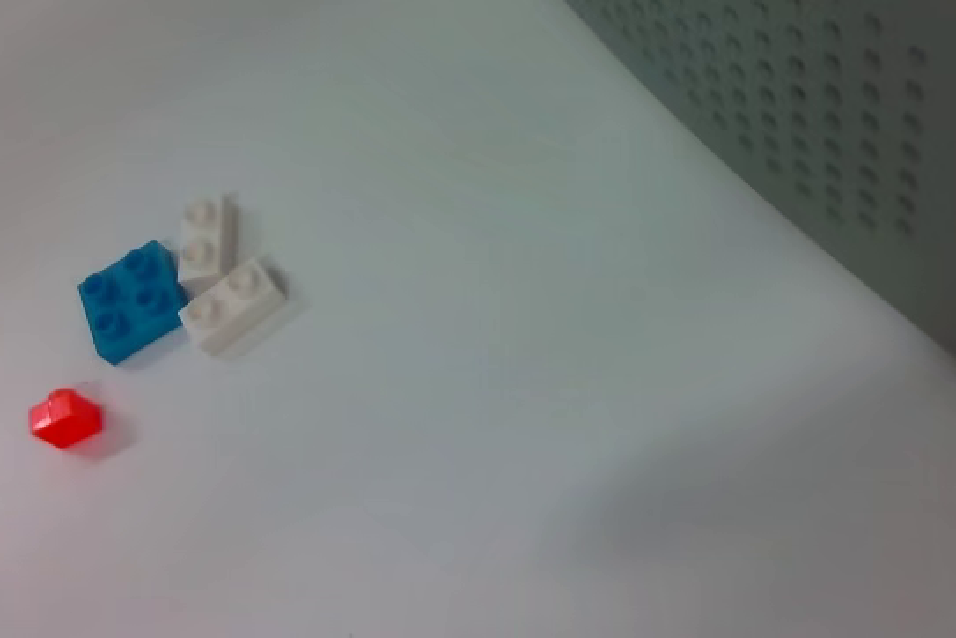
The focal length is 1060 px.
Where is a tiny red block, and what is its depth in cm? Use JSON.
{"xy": [64, 416], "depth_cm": 33.4}
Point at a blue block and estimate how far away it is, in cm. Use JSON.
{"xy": [131, 300], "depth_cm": 35.5}
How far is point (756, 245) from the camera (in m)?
0.304
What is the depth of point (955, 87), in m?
0.182
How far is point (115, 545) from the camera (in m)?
0.325
